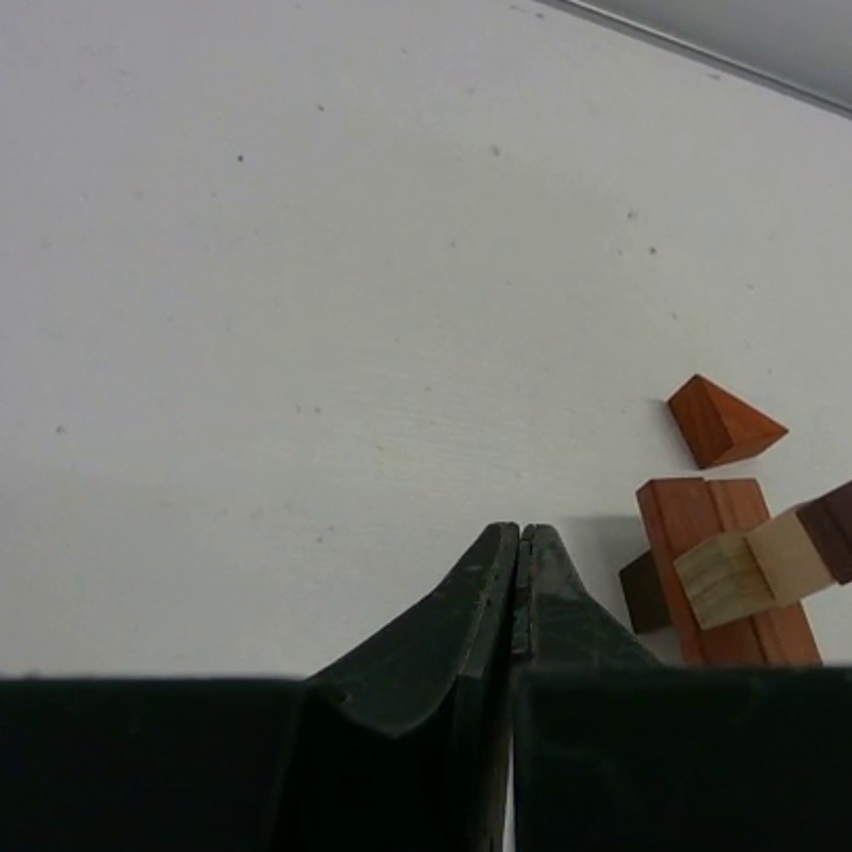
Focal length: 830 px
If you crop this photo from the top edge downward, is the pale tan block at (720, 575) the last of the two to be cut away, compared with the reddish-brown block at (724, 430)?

yes

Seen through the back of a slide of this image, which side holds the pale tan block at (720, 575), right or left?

left

